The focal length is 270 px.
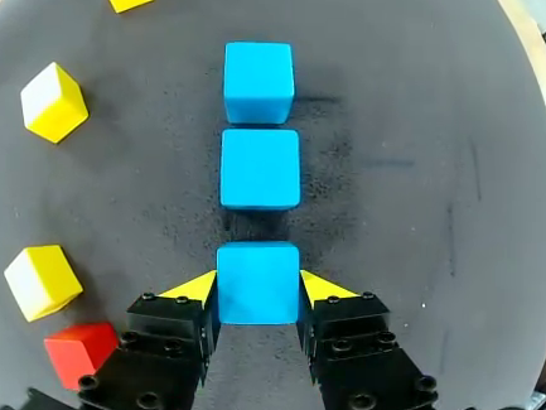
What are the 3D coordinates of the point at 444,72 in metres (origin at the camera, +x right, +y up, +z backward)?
(0.118, 0.087, -0.137)

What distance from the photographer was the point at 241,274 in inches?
3.53

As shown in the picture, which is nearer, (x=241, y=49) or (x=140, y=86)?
(x=241, y=49)

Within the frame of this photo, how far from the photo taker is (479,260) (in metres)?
0.127

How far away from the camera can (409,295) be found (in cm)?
12.3

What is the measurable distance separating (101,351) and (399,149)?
0.608 feet

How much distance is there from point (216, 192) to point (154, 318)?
0.233 ft

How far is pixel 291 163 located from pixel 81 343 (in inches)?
4.87

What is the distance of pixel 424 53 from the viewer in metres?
0.138

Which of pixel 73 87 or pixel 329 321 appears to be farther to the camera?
pixel 73 87

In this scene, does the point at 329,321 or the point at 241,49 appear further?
the point at 241,49

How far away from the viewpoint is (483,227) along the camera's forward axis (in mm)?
129

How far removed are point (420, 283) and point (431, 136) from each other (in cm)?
8.3

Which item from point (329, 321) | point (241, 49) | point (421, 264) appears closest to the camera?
point (329, 321)

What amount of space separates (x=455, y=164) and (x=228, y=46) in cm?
14.1

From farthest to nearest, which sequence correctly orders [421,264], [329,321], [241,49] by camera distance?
[421,264]
[241,49]
[329,321]

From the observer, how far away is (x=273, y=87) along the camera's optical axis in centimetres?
10.1

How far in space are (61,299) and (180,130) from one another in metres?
0.107

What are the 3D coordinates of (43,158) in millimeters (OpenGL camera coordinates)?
(-143, 25, -119)

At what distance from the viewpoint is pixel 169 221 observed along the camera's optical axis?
121 mm

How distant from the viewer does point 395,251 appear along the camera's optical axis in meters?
0.125

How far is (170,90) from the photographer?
12.7 centimetres

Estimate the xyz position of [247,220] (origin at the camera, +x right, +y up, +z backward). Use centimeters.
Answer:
(-1.2, -0.7, -12.3)
